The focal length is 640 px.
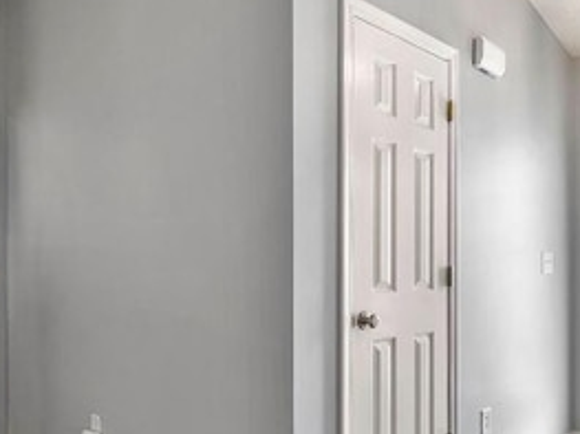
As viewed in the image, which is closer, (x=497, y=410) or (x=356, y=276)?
(x=356, y=276)

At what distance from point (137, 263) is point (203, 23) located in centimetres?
112

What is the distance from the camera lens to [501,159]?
10.9ft

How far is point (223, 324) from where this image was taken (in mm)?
2597

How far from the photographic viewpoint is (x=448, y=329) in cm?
292

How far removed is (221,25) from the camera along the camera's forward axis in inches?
106

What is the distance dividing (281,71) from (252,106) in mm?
202

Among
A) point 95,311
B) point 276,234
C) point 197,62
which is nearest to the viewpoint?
point 276,234

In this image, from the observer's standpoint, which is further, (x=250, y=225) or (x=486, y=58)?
(x=486, y=58)

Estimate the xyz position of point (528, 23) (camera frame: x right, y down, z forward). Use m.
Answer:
(1.39, -1.14, 3.58)

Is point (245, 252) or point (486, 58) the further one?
point (486, 58)

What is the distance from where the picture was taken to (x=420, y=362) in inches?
109

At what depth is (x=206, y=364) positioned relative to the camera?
2.69 metres

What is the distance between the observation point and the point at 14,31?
4.38 m

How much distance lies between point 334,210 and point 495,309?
1.29 m

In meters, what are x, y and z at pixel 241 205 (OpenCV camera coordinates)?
(-0.16, -0.04, 2.54)

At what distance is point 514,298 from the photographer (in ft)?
11.0

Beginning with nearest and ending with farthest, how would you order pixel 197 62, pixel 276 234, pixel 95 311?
pixel 276 234 < pixel 197 62 < pixel 95 311

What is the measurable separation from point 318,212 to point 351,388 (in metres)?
0.70

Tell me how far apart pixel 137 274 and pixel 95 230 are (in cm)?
47

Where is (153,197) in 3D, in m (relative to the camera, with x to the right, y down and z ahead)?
(-0.58, -0.08, 3.06)

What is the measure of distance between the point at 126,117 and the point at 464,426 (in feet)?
7.19

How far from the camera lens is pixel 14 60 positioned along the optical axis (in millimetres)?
4377
